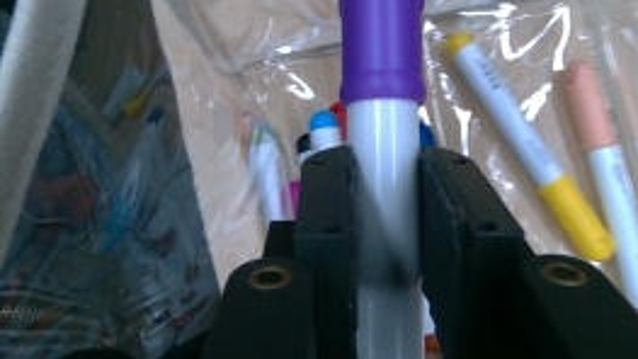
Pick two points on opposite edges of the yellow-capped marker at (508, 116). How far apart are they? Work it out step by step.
True span ≈ 13.5 cm
Endpoints: (453, 34), (605, 259)
Apparent span = sqrt((605 - 453)^2 + (259 - 34)^2) = 272 px
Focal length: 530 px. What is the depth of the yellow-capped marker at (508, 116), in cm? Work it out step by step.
Distance = focal length * true span / apparent span = 530 * 13.5 / 272 = 26.3 cm
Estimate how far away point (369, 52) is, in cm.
9.2
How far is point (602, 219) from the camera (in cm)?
27.0
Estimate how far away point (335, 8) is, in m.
0.29
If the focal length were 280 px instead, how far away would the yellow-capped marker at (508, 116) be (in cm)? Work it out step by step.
Distance = focal length * true span / apparent span = 280 * 13.5 / 272 = 13.9 cm
